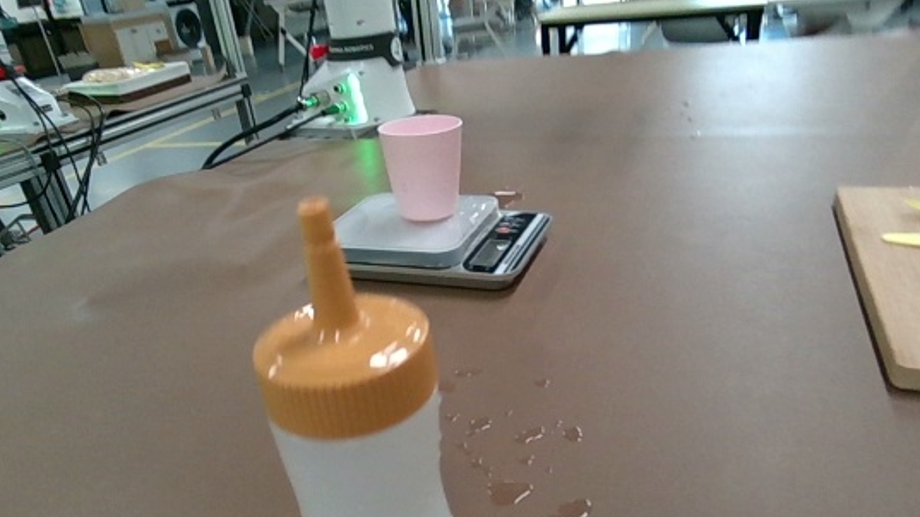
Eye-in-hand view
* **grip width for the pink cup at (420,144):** 6.4 cm
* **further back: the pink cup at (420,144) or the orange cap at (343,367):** The pink cup
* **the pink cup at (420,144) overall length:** 9.9 cm
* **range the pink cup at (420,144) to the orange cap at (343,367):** 42.5 cm
